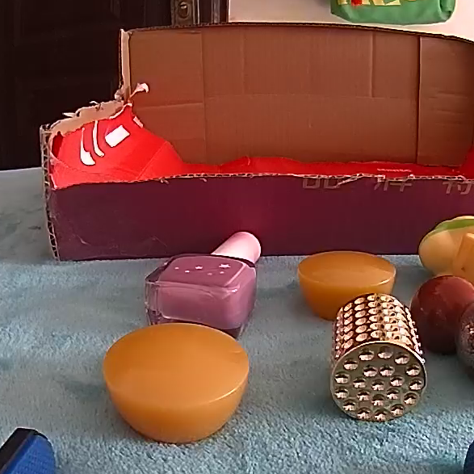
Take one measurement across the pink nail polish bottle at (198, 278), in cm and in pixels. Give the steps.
Physical size: about 3.7 cm
Endpoints: (150, 273), (255, 286)
Apparent size = sqrt((255 - 150)^2 + (286 - 273)^2) = 106 px
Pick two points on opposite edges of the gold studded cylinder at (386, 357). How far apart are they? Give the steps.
Physical size: about 2.3 cm
Endpoints: (331, 357), (423, 357)
Apparent size = 423 - 331 = 92 px
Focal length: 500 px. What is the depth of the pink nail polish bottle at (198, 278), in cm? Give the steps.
Depth = focal length * physical size / apparent size = 500 * 3.7 / 106 = 17.5 cm
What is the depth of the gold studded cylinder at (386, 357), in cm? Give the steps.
Depth = focal length * physical size / apparent size = 500 * 2.3 / 92 = 12.5 cm
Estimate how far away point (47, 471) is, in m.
0.099
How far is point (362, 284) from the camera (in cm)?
17.2
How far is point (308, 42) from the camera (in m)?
0.425
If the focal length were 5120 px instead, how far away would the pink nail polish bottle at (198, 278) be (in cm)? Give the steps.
Depth = focal length * physical size / apparent size = 5120 * 3.7 / 106 = 178.7 cm
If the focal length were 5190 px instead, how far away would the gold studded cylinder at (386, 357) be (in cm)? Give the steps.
Depth = focal length * physical size / apparent size = 5190 * 2.3 / 92 = 129.7 cm
